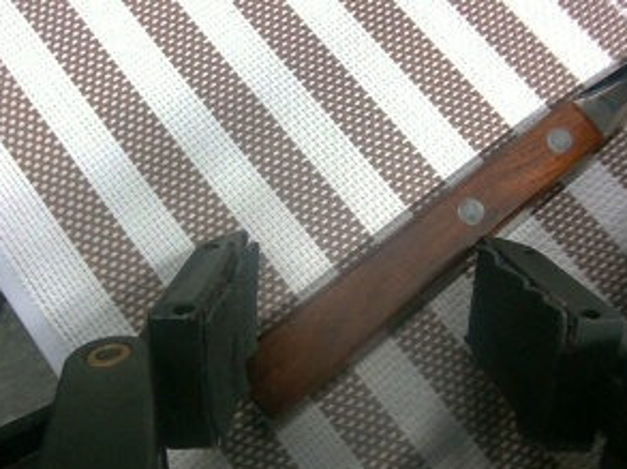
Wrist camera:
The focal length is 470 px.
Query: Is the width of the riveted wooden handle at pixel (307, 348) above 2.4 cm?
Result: nope
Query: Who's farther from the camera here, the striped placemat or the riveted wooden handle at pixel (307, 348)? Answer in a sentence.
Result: Comparing the striped placemat with the riveted wooden handle at pixel (307, 348), the object at greater depth is the striped placemat.
